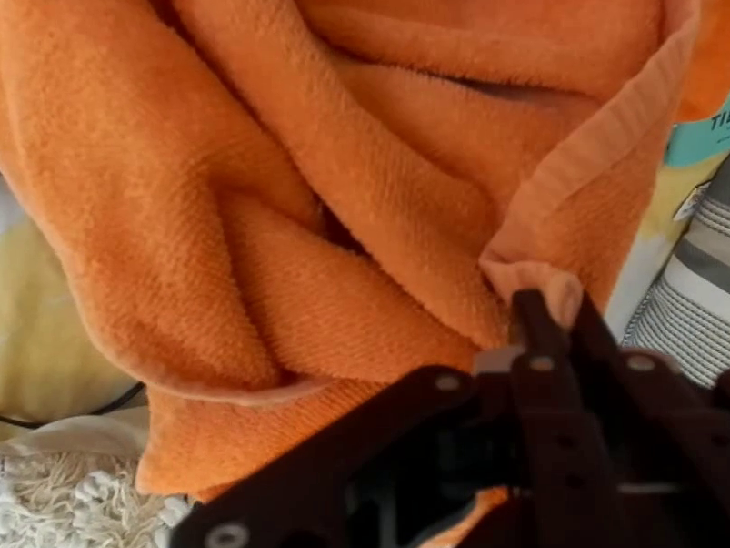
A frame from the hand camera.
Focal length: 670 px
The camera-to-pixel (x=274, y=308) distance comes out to 17 cm.
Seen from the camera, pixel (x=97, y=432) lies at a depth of 45 cm.
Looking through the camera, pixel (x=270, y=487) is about 10 cm away.
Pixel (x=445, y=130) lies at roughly 19 cm from the camera.
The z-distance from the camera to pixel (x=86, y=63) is 17 cm.
